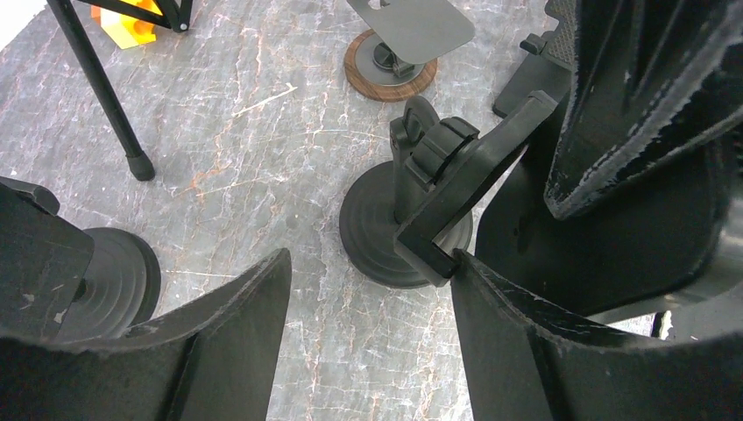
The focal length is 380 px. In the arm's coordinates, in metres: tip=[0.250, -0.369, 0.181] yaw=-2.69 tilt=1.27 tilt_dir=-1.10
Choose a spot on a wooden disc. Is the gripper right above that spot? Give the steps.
Wooden disc: pixel (388, 94)
Going straight down, the gripper lands at: (389, 314)
Offset right in the picture ≈ 0.005 m
Offset up in the picture ≈ 0.207 m
Picture right, in the arm's axes = (cos(yaw), sin(yaw)) = (cos(-2.69), sin(-2.69)) = (-0.900, -0.436)
Picture up, in the arm's axes = (-sin(yaw), cos(yaw)) = (0.436, -0.900)
Move = offset right * picture right + offset up * picture up = 0.005 * (-0.900, -0.436) + 0.207 * (0.436, -0.900) = (0.086, -0.188) m
New position = tip + move = (0.250, -0.369) + (0.086, -0.188) = (0.336, -0.557) m
Length of the move = sqrt(0.086^2 + (-0.188)^2) = 0.207 m
Lined up (within 0.02 m)? 0.207 >= 0.02, so no
